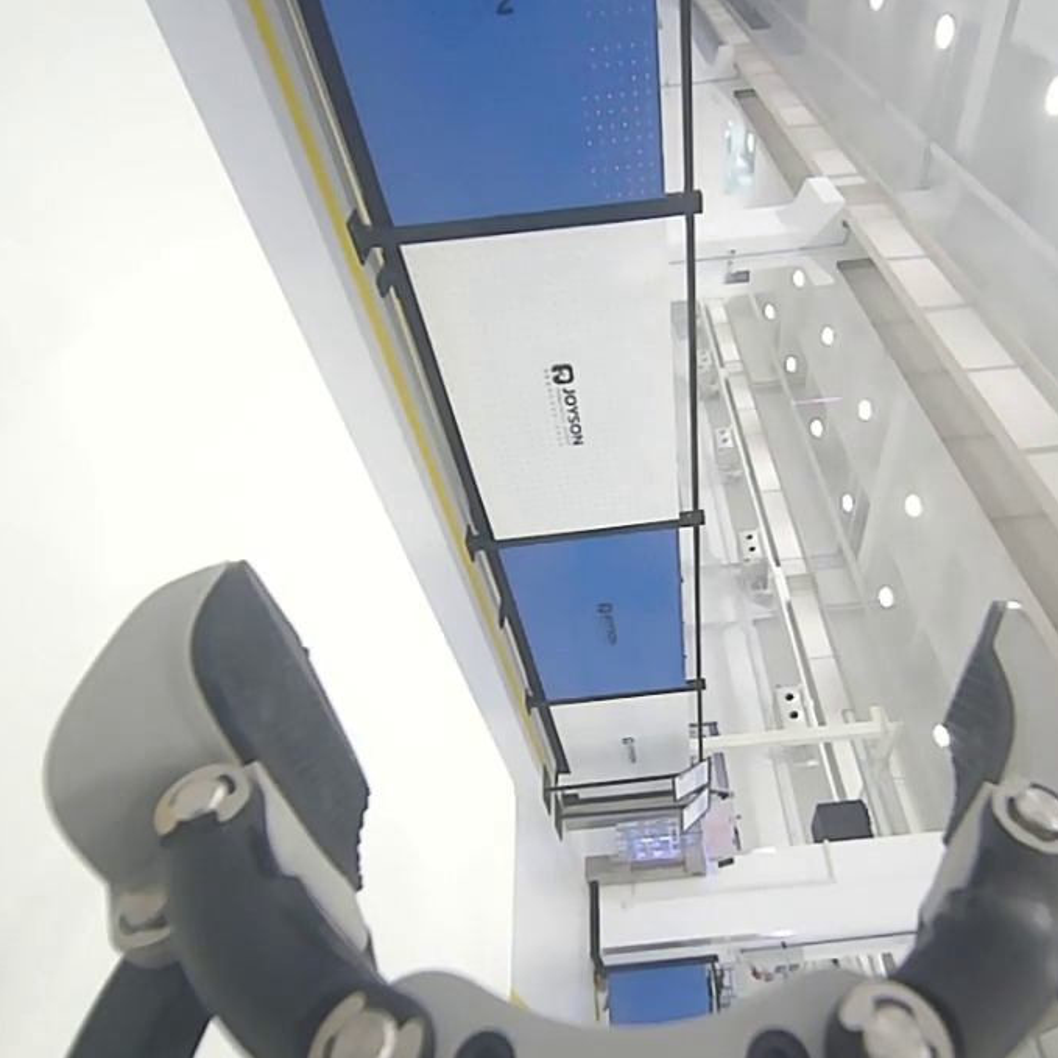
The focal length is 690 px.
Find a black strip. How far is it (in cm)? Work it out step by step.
Location: (390, 232)
Edges: (371, 239), (701, 200)
Size in pixels = sqrt((701 - 371)**2 + (239 - 200)**2) = 332 px
True size ~ 81.0 cm
Depth = focal length * true size / size in pixels = 690 * 81.0 / 332 = 168.3 cm
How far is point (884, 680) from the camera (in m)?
5.042
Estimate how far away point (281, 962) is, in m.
0.068
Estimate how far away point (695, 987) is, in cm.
344.9
